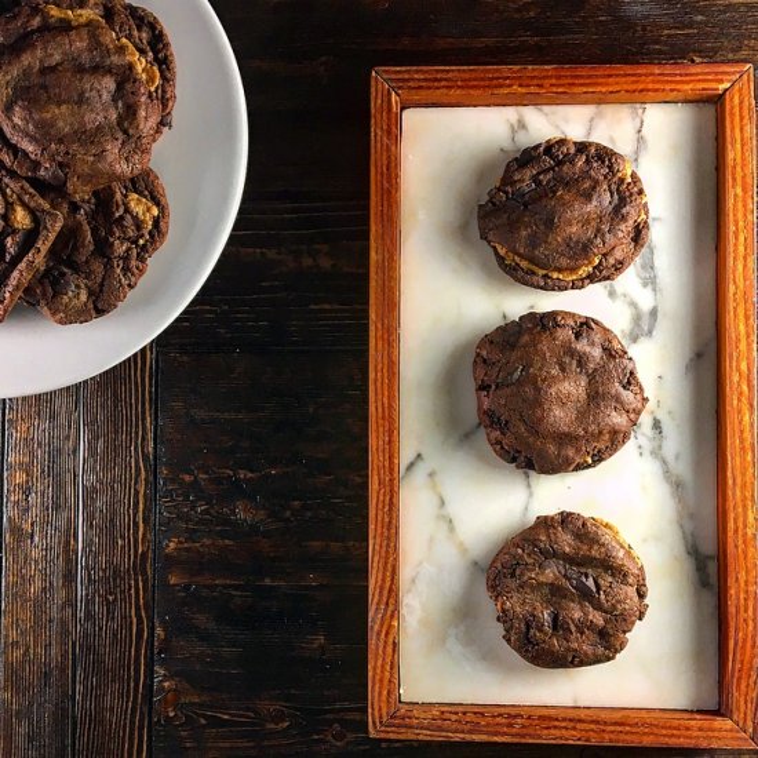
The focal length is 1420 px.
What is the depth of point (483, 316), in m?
0.727
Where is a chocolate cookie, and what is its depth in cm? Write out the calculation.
Location: (556, 392)
Edges: (476, 354), (633, 426)
Apparent size = sqrt((633 - 476)**2 + (426 - 354)**2) = 173 px
Real size ~ 8.5 cm
Distance = focal length * real size / apparent size = 1420 * 8.5 / 173 = 69.8 cm
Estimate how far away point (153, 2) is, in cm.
65.4
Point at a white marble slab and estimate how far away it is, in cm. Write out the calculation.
Location: (619, 485)
Edges: (557, 109), (561, 704)
Apparent size = sqrt((561 - 557)**2 + (704 - 109)**2) = 595 px
Real size ~ 30.3 cm
Distance = focal length * real size / apparent size = 1420 * 30.3 / 595 = 72.3 cm
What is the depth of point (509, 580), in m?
0.707
